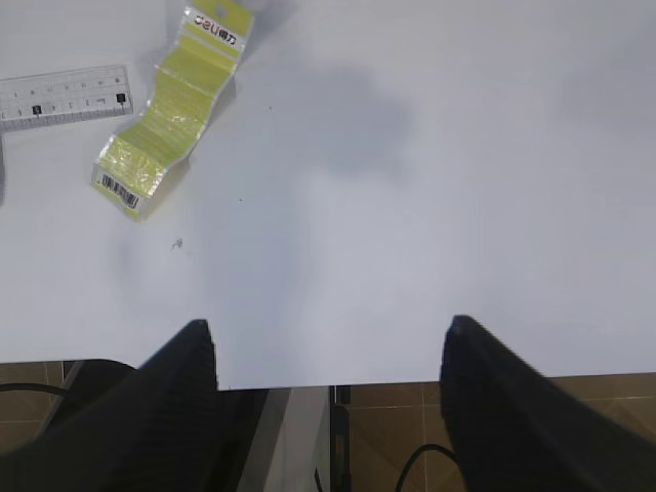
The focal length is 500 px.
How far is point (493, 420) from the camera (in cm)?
8.9
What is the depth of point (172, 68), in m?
0.29
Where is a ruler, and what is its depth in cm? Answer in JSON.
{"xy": [59, 97], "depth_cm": 31.1}
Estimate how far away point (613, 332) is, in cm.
31.8
